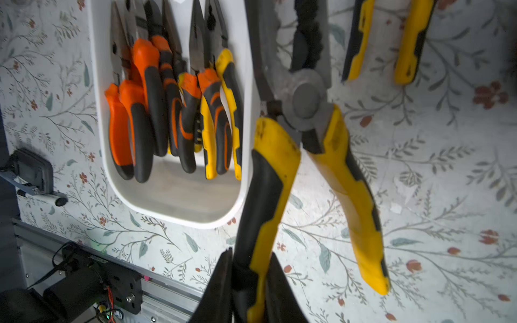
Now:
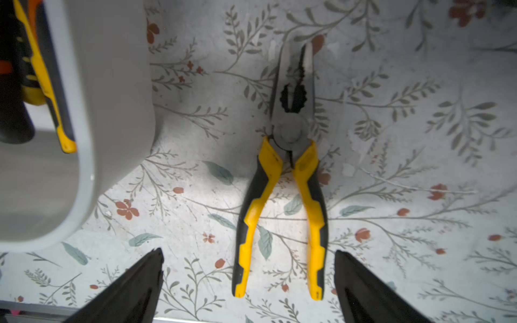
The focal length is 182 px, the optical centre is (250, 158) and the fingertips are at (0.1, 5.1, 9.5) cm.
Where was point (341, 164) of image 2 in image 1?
[389, 203]
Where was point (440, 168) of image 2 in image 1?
[488, 216]
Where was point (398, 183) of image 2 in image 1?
[445, 224]
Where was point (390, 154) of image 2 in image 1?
[433, 199]
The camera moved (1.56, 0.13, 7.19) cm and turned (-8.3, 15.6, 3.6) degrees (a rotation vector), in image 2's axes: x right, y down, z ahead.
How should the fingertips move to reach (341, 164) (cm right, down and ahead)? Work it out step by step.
In image 1: (389, 203)
Lens distortion: small
Corrected for the turn = (389, 203) rotated by (8.3, -15.6, -3.6) degrees = (322, 165)
Shift in x = 322 - 341 = -19 px
Pixels from centre = 322 - 250 = 72 px
Depth = (focal length × move right - pixels from centre × move ahead) / shift = (182 × 1.56 - 72 × 7.19) / (-19) = (283.92 - 517.68) / (-19) = -233.76 / (-19) = 12.3 cm
Right of the camera = (x - centre x) × depth / focal length = (341 - 250) × 12.3 / 182 = 6.1 cm
Down from the camera = (y - centre y) × depth / focal length = (164 - 158) × 12.3 / 182 = 0.4 cm
From the fingertips = (right, down, depth) - fingertips = (6.1, 0.4, 12.3) - (0.1, 5.1, 9.5) = (6.0, -4.7, 2.8) cm
Is that point where the fingertips would close? no
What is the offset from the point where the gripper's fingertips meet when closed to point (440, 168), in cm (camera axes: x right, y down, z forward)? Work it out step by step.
In image 1: (488, 216)
Lens distortion: small
Corrected for the turn = (488, 216) rotated by (8.3, -15.6, -3.6) degrees = (385, 168)
Shift in x = 385 - 440 = -55 px
Pixels from centre = 385 - 250 = 135 px
Depth = (focal length × move right - pixels from centre × move ahead) / shift = (182 × 1.56 - 135 × 7.19) / (-55) = (283.92 - 970.65) / (-55) = -686.73 / (-55) = 12.5 cm
Right of the camera ≈ 13.2 cm
Down from the camera ≈ 0.7 cm
From the fingertips = (right, down, depth) - fingertips = (13.2, 0.7, 12.5) - (0.1, 5.1, 9.5) = (13.1, -4.4, 3.0) cm
Is that point where the fingertips would close? no
